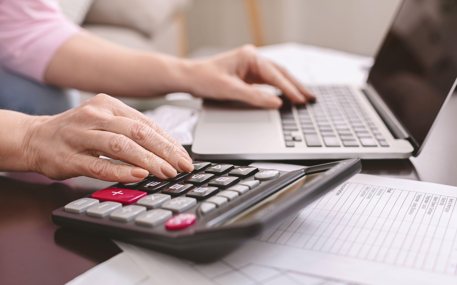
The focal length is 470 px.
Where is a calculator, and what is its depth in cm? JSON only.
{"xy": [203, 206], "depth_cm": 25.5}
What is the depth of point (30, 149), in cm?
33.8
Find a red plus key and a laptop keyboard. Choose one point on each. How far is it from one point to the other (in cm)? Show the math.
Red plus key: at (119, 195), depth ≈ 28.2 cm
Laptop keyboard: at (330, 121), depth ≈ 42.8 cm
Offset across the image ≈ 16.6 cm
Depth offset = 42.8 − 28.2 = 14.6 cm
Total distance = √(offset across the image² + depth offset²) = √(16.6² + 14.6²) = 22.1 cm
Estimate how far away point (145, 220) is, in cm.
25.0
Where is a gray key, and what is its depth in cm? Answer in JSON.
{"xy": [153, 217], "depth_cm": 25.1}
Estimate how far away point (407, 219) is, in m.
0.283
